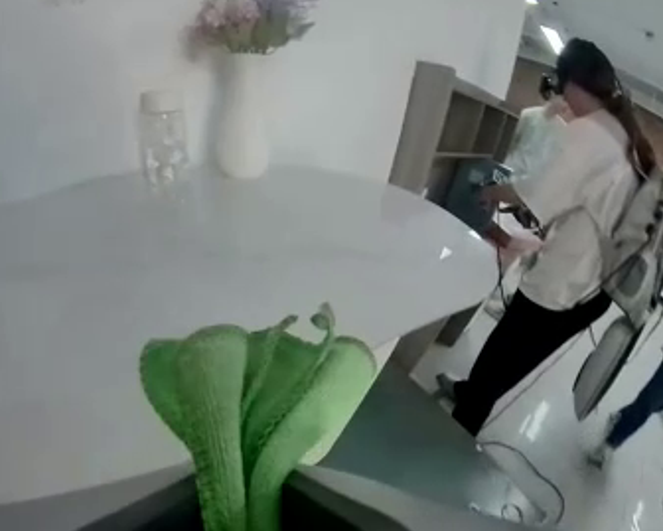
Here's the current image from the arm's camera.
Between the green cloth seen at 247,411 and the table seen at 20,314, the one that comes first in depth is the green cloth.
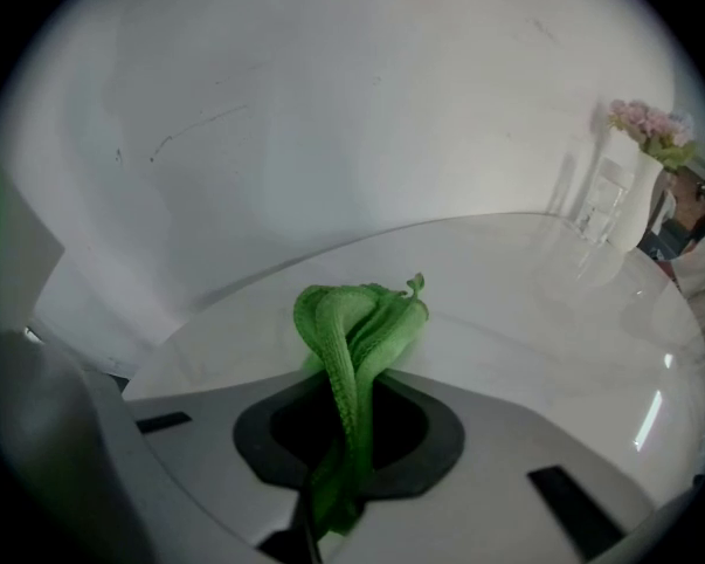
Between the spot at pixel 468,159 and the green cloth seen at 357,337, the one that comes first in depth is the green cloth seen at 357,337.
